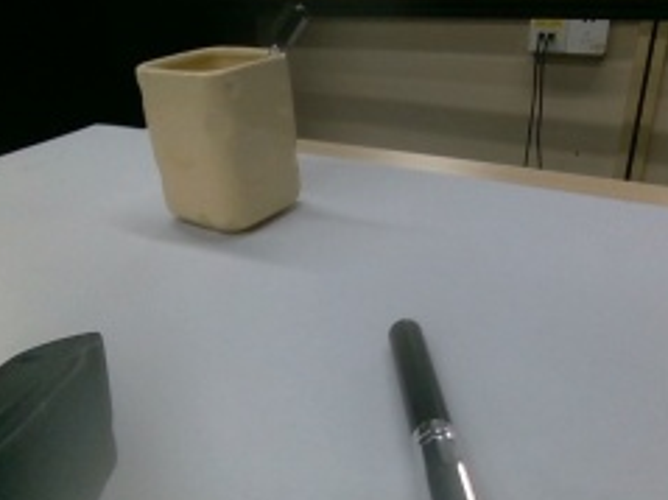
1. If the robot picked up the cup, which horizontal direction would it need to carry it to reach the silver ferrule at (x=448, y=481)?
right
2. Does the width of the cup exceed 17 centimetres?
No
3. Destination is the silver ferrule. Moving the cup there: closer to the camera or farther from the camera?
closer
4. To get to the silver ferrule, what vertical direction in the photo does the cup need to move in?
down
